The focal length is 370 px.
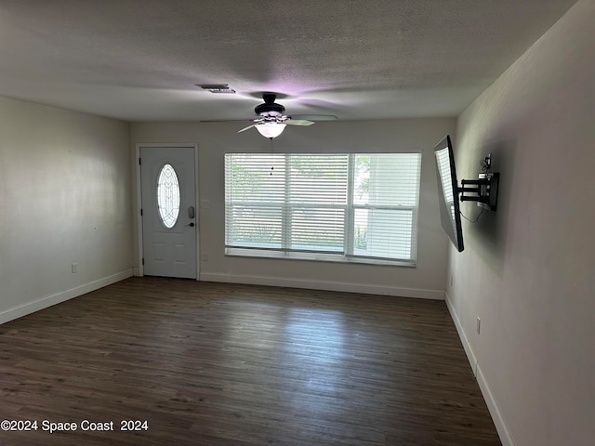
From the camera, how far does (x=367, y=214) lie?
5.08 m

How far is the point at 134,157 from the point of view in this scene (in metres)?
5.72

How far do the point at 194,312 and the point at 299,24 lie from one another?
11.3 ft

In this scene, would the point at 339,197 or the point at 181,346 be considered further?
the point at 339,197

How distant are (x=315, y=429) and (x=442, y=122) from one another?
12.9ft

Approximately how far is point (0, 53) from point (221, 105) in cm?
196

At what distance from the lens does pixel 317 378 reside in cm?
291

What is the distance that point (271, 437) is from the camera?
2.26 meters

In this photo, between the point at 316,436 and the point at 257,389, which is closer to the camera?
the point at 316,436

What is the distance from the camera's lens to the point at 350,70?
2.62m

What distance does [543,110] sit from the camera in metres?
1.88

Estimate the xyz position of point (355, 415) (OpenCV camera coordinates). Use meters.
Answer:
(0.39, 1.28, 2.46)

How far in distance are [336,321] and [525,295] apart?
238 centimetres

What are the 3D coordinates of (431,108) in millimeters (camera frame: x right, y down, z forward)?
(1455, -1244, 4027)

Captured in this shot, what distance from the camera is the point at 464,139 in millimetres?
4051

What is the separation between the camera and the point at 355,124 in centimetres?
497

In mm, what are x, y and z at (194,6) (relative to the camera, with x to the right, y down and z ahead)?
(-463, -973, 1674)

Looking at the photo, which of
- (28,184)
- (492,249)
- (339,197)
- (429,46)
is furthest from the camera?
(339,197)

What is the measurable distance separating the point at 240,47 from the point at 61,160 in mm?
3450

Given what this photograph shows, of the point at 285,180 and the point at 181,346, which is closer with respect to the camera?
the point at 181,346

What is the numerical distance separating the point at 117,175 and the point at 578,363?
567cm

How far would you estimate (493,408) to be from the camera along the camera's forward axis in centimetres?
245

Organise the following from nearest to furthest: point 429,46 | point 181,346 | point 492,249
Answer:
point 429,46
point 492,249
point 181,346
